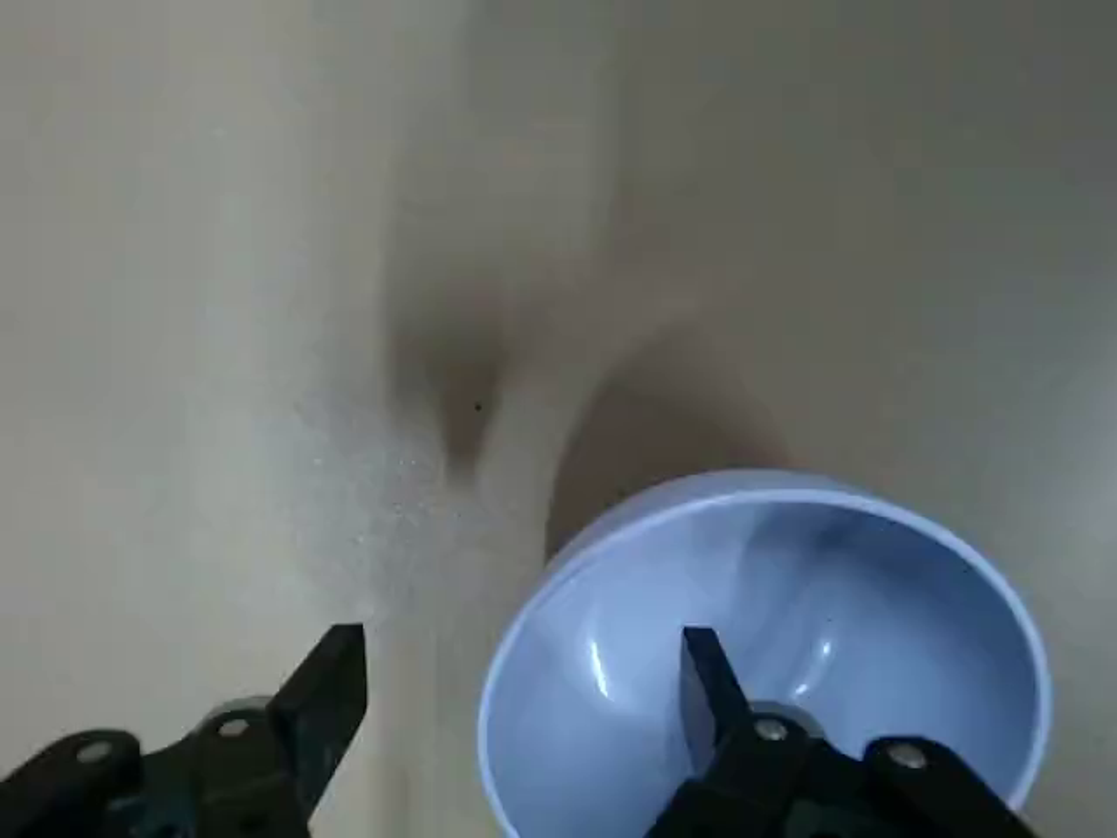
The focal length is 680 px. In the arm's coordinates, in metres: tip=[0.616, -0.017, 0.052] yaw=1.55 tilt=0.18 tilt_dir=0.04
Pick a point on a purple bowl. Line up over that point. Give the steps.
Purple bowl: at (768, 627)
Going straight down, the gripper lands at: (536, 531)
Offset right in the picture ≈ 0.073 m
Offset up in the picture ≈ -0.027 m
Picture right, in the arm's axes = (cos(yaw), sin(yaw)) = (cos(1.55), sin(1.55)) = (0.021, 1.000)
Picture up, in the arm's axes = (-sin(yaw), cos(yaw)) = (-1.000, 0.021)
Move = offset right * picture right + offset up * picture up = 0.073 * (0.021, 1.000) + (-0.027) * (-1.000, 0.021) = (0.029, 0.072) m
New position = tip + move = (0.616, -0.017) + (0.029, 0.072) = (0.645, 0.055) m
Length of the move = sqrt(0.029^2 + 0.072^2) = 0.078 m
Lined up already (within 0.02 m)? 0.078 >= 0.02, so no
